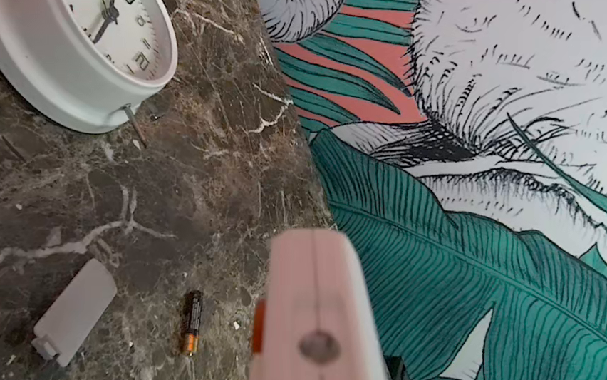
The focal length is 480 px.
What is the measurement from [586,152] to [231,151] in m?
0.476

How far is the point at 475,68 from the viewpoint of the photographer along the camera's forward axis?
66.6 centimetres

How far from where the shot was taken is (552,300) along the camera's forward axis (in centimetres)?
68.1

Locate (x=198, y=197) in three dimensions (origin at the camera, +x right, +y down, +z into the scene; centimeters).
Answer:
(-8.8, 0.5, 40.1)

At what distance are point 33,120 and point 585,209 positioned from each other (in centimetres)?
65.6

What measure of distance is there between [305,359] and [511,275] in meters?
0.692

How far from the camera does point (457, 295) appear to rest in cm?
72.4

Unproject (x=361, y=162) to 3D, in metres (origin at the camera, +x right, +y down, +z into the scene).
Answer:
(0.089, -0.041, 0.741)

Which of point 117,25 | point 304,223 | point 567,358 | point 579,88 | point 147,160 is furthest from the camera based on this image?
point 567,358

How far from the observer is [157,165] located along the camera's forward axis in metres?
0.365

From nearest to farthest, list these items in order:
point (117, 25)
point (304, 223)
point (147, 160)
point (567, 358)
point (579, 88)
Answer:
point (117, 25) < point (147, 160) < point (304, 223) < point (579, 88) < point (567, 358)

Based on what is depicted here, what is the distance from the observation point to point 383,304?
763mm

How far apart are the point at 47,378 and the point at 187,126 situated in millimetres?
228

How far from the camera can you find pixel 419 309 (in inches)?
29.36

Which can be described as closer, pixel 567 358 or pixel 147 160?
pixel 147 160

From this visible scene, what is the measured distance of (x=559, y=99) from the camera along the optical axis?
0.637 meters

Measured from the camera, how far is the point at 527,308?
694 millimetres

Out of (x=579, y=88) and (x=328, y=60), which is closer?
(x=579, y=88)

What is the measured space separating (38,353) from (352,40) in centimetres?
59.3

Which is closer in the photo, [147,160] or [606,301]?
[147,160]

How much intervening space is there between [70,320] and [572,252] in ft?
2.098

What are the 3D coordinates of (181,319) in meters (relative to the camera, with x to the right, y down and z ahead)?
(-0.086, 0.084, 0.339)

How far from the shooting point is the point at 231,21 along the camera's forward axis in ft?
1.881
